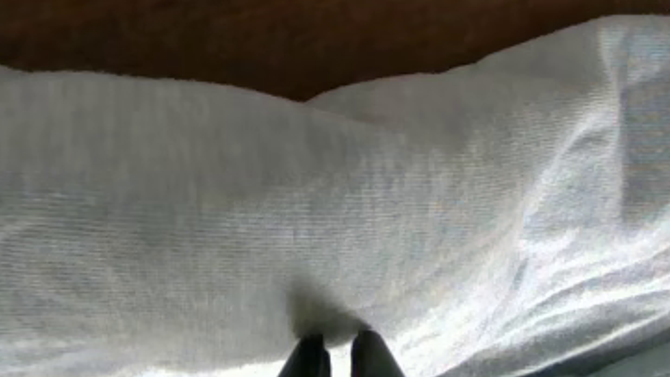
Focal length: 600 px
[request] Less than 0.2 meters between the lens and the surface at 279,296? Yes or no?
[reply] yes
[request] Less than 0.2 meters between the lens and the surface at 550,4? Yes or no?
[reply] yes
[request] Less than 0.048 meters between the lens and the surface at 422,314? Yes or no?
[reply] no
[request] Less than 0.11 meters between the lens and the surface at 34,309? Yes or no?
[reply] yes
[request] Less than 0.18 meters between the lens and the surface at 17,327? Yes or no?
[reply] yes
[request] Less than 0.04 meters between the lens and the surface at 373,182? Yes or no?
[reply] no
